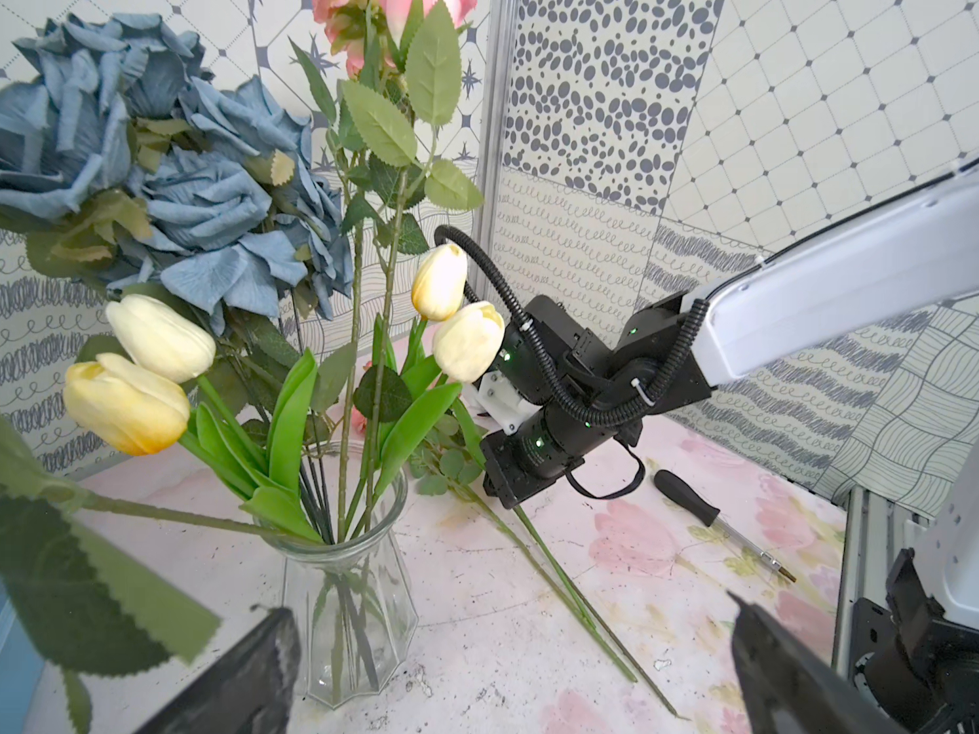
[request] In which lateral direction, left or right, does the bloom @ <125, 402> sit relative to the gripper?
[reply] Left.
[request] What distance is the bloom @ <125, 402> from the camera at? No need to be exact.
[reply] 18 centimetres.
[request] The vase, relative to the gripper: left side or right side?
[reply] Left.
[request] Tell me how much farther the gripper must advance to line up with the vase. No need to be exact.
[reply] 14 centimetres.
